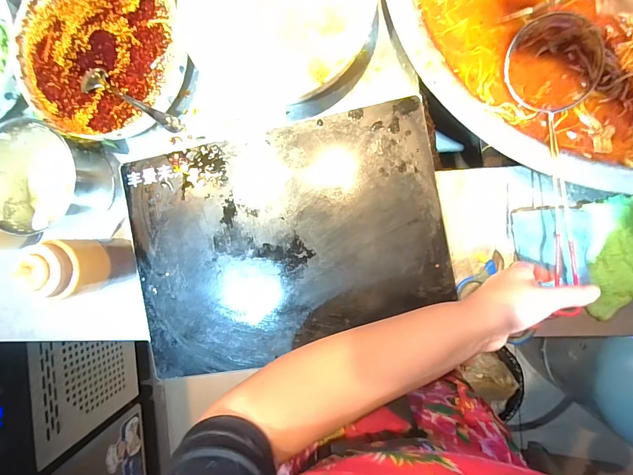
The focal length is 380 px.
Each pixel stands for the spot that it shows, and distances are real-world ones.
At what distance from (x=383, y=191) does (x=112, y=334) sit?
972 millimetres

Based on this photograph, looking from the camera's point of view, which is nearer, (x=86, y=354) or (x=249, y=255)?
(x=249, y=255)

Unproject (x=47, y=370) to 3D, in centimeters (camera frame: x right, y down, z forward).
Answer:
(-61.8, 30.5, 80.8)

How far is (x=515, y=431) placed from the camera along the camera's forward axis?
1239mm

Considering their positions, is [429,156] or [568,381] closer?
[429,156]

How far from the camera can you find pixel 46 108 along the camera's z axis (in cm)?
47.1

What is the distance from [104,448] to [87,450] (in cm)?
6.2

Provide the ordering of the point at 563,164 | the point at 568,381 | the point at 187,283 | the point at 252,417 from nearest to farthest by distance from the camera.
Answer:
the point at 252,417
the point at 563,164
the point at 187,283
the point at 568,381

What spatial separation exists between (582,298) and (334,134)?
0.992ft

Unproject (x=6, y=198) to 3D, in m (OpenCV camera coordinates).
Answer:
(-0.422, -0.054, 0.475)

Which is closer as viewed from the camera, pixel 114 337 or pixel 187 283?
pixel 187 283

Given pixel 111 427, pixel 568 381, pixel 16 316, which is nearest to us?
pixel 16 316

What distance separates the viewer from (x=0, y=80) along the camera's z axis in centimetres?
47.5

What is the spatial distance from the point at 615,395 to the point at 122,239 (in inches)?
36.36

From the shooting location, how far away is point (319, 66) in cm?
42.2

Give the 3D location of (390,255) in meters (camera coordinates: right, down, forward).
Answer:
(0.086, 0.022, 0.458)

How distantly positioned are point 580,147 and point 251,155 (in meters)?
0.368

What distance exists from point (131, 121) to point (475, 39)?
421 millimetres

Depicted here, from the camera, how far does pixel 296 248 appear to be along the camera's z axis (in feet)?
1.546

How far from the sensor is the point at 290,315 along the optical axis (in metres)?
0.473

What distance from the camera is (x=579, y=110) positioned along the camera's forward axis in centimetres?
42.7

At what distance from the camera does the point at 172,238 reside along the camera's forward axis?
1.599 feet

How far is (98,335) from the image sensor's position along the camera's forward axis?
3.259ft
